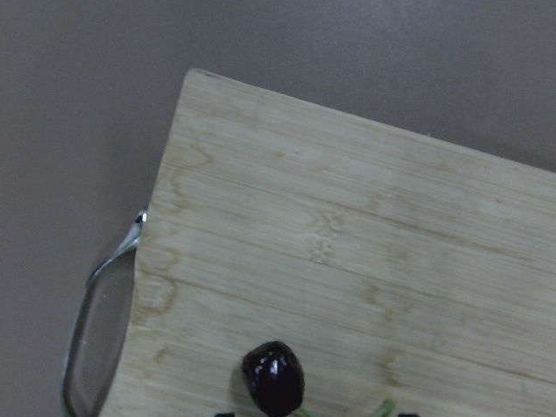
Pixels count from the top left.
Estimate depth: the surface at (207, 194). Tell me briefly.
It's about 16.7 cm away.
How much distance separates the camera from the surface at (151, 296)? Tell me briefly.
Around 16.6 cm.
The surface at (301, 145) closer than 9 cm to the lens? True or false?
false
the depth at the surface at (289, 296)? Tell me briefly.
I'd estimate 16.8 cm.
